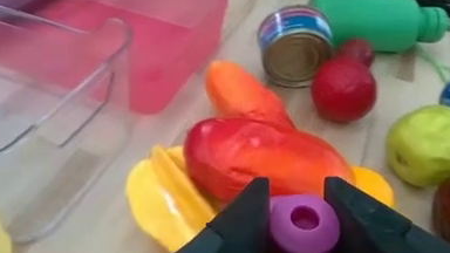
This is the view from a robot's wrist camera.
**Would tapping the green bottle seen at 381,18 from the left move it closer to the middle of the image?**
no

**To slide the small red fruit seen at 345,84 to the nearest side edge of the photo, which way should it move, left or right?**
right

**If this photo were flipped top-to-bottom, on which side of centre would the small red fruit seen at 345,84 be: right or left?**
right

